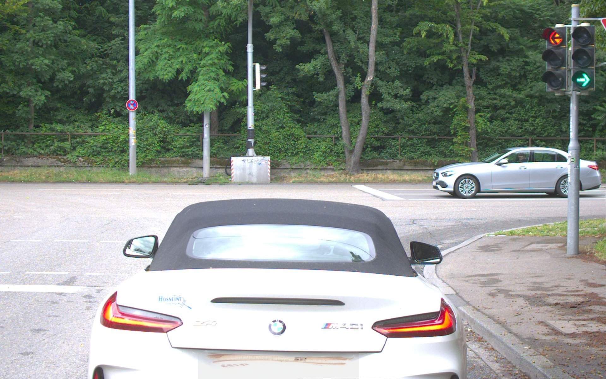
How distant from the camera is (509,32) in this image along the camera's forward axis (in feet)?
135

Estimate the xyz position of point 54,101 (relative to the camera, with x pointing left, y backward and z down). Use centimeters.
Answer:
(923, -4053, -312)

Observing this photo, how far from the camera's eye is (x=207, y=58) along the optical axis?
40.7 metres

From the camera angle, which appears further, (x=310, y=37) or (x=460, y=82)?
(x=460, y=82)

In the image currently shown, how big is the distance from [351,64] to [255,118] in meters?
4.20

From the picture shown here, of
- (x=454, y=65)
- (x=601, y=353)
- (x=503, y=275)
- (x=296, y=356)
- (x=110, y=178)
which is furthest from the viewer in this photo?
(x=454, y=65)

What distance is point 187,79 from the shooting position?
43.6m

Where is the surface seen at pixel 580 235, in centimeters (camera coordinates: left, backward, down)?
(-458, -1771, 81)

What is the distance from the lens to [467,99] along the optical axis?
133ft

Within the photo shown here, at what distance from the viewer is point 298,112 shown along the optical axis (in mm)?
42257

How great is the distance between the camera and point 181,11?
3983 centimetres

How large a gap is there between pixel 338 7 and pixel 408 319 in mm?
34893

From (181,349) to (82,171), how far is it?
36122mm

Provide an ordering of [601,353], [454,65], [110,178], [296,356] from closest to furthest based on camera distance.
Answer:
[296,356] < [601,353] < [110,178] < [454,65]

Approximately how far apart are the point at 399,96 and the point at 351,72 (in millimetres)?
2016

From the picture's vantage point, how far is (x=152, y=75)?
40653 mm

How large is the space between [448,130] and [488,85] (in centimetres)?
256

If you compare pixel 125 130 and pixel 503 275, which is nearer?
pixel 503 275

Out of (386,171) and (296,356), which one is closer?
(296,356)

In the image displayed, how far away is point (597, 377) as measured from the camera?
7.43 m

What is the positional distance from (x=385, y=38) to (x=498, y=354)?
102ft

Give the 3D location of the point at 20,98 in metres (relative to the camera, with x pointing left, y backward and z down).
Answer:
(10.72, -41.40, -3.33)

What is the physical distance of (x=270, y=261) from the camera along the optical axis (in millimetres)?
4810
